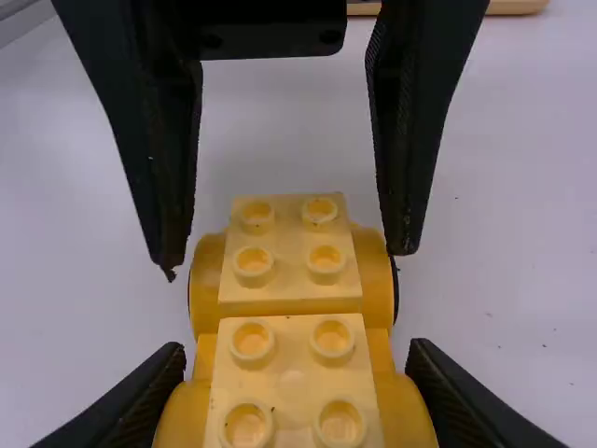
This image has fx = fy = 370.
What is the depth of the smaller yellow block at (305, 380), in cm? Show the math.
Physical span ≈ 3.0 cm
Edge pixels: (213, 380), (373, 380)
Span in the image = 373 - 213 = 160 px
Distance from the camera = focal length · physical span / span in the image = 370 · 3.0 / 160 = 6.9 cm
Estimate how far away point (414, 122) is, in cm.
7.8
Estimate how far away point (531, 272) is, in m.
0.134
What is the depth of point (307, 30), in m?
0.120
